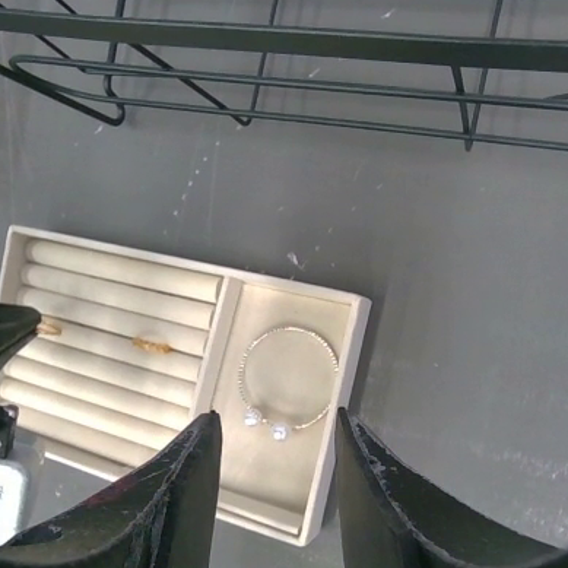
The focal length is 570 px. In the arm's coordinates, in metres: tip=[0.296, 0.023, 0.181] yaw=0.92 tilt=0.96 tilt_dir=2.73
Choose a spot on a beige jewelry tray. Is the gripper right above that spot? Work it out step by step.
Beige jewelry tray: at (105, 397)
Where the gripper would land: (378, 399)
Offset right in the picture: about -0.164 m
Offset up in the picture: about -0.002 m
Picture right, in the arm's axes = (cos(yaw), sin(yaw)) = (cos(0.92), sin(0.92)) = (0.606, 0.796)
Picture up, in the arm's axes = (-sin(yaw), cos(yaw)) = (-0.796, 0.606)
Move = offset right * picture right + offset up * picture up = -0.164 * (0.606, 0.796) + (-0.002) * (-0.796, 0.606) = (-0.098, -0.132) m
New position = tip + move = (0.296, 0.023) + (-0.098, -0.132) = (0.198, -0.109) m
Distance to move = sqrt((-0.098)^2 + (-0.132)^2) = 0.164 m
Lined up (within 0.02 m)? 0.164 >= 0.02, so no
